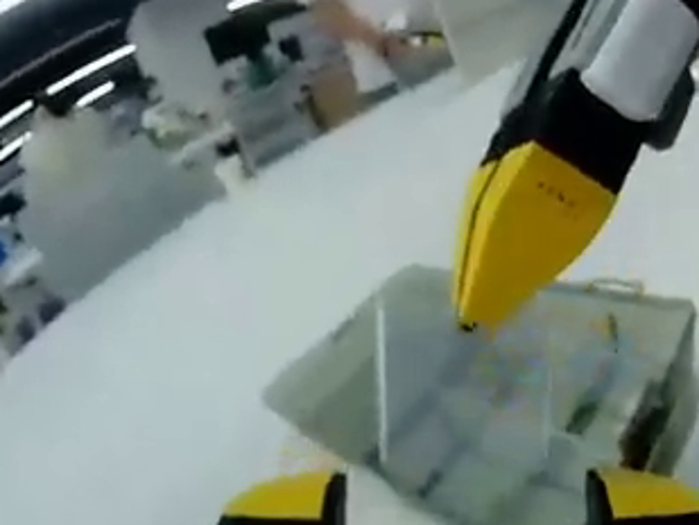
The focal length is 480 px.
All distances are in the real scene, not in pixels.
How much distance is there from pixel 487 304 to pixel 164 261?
0.90 metres

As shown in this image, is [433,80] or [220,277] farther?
[433,80]

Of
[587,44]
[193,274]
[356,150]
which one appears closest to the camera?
[587,44]

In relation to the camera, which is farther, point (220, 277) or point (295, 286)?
point (220, 277)

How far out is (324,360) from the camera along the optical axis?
345mm

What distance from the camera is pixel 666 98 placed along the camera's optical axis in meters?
0.09

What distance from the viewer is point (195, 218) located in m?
1.13

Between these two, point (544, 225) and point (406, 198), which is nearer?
point (544, 225)

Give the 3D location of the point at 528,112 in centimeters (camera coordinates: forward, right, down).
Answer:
(12.5, 4.9, -4.3)

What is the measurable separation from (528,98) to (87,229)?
3.926ft

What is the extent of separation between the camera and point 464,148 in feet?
2.39

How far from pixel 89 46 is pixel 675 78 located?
582.5cm

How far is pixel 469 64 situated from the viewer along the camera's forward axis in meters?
1.14

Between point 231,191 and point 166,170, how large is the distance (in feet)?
0.97

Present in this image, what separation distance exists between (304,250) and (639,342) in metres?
0.46

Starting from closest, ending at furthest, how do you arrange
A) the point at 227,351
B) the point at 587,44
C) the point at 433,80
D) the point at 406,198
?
the point at 587,44
the point at 227,351
the point at 406,198
the point at 433,80

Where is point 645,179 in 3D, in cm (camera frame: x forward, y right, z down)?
(42.6, 30.3, -8.9)

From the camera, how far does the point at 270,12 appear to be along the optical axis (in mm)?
4763

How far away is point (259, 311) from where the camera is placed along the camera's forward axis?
1.760 feet

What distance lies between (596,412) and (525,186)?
0.19 m

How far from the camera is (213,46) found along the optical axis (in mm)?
3609

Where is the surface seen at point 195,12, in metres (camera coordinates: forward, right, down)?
(4.699, -1.858, -2.727)

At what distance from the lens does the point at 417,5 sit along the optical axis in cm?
146.8
